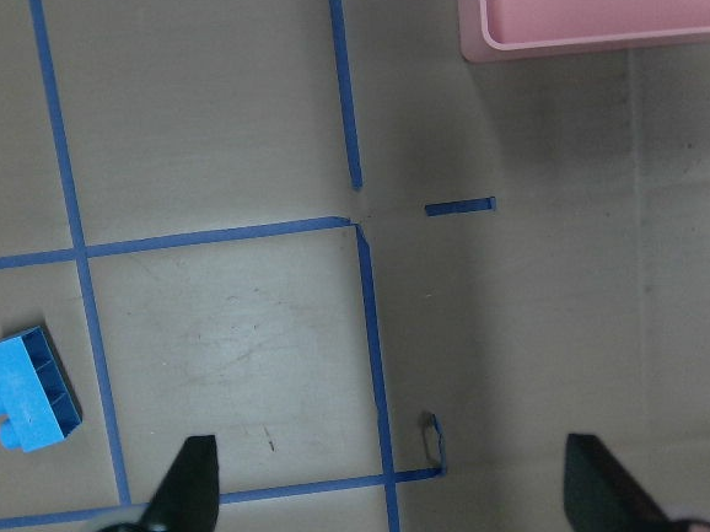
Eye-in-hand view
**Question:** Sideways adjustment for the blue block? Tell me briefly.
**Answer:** About 280 mm left, I think.

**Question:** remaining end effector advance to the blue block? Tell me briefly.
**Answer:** 297 mm from the fingertips.

